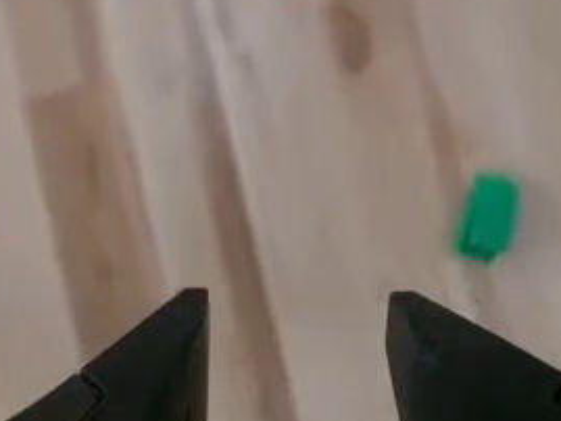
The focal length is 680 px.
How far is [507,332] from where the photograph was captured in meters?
0.31

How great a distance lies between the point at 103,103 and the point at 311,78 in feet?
0.31

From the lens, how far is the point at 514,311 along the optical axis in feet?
1.01

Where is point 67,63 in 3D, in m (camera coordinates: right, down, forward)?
(-0.097, -0.067, 0.304)

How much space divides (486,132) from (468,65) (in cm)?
3.2

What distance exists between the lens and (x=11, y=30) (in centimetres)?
30.3

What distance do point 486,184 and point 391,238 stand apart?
47mm

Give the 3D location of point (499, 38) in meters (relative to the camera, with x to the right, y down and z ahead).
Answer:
(0.100, -0.079, 0.315)

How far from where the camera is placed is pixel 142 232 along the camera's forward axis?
0.30 metres

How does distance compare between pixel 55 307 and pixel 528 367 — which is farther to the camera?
pixel 55 307

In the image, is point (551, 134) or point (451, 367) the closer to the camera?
point (451, 367)

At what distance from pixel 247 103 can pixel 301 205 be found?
0.05m

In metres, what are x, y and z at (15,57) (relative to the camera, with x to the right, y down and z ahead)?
(-0.121, -0.070, 0.303)

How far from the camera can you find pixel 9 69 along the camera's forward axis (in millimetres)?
302

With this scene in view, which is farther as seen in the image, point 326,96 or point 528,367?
point 326,96

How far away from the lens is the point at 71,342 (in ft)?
0.98

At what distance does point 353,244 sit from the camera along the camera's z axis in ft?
1.01

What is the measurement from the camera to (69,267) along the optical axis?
30.0 cm

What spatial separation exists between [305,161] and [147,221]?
77 millimetres

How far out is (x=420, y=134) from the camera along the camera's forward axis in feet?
1.02

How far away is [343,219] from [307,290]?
0.04 meters
